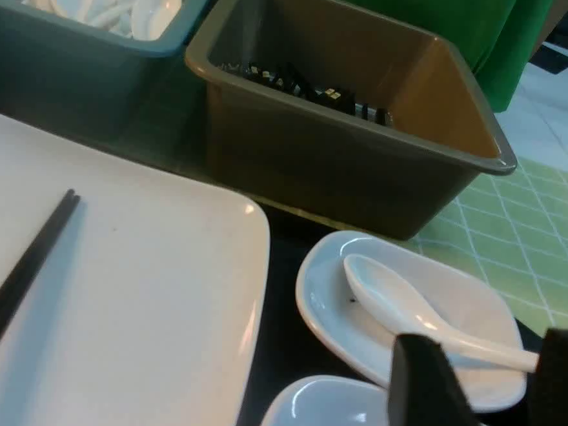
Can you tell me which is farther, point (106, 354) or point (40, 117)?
point (40, 117)

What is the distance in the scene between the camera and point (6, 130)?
36.5 centimetres

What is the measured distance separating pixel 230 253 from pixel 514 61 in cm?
46.4

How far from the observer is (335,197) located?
0.423 meters

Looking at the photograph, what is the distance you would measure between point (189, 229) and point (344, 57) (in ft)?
1.105

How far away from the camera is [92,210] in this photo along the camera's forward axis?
356mm

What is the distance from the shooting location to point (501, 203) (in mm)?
557

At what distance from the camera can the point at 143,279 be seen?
323mm

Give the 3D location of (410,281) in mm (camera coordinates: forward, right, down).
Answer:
(372, 80, 43)

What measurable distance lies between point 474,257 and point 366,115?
0.741 ft

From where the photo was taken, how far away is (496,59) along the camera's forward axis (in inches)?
26.07

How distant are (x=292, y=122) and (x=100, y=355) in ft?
0.610

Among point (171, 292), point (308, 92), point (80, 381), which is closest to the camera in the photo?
point (80, 381)

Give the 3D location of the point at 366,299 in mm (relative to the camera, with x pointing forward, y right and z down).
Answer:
(359, 50, 53)

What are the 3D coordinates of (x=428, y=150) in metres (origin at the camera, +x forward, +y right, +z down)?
(0.366, 0.090, -0.039)

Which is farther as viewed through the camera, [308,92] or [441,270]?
[308,92]

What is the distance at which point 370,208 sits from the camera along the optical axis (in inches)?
16.75

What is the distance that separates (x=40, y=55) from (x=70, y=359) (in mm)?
206

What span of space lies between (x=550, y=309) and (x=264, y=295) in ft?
0.759

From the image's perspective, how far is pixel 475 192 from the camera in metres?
0.560

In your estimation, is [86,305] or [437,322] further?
[437,322]

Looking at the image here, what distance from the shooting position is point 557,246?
1.695 ft

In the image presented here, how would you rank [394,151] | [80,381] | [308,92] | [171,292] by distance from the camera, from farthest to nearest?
[308,92], [394,151], [171,292], [80,381]
